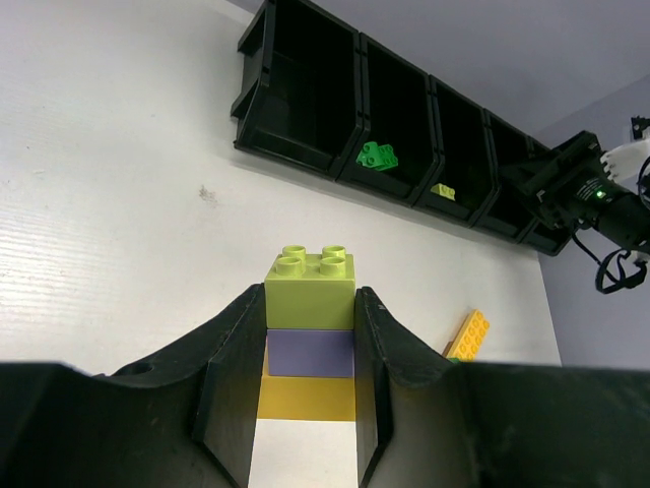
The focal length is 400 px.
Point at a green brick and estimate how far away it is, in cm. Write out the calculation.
Position in the image: (310, 289)
Opposite edges: (265, 288), (354, 288)
Size in pixels = 354 - 265 = 89 px
True size ≈ 3.0 cm
Distance = focal length × true size / size in pixels = 400 × 3.0 / 89 = 13.5 cm
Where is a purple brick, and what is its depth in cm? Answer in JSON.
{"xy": [299, 353], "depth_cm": 14.1}
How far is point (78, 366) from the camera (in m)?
0.283
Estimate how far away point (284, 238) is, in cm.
41.6
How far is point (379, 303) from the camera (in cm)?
12.3
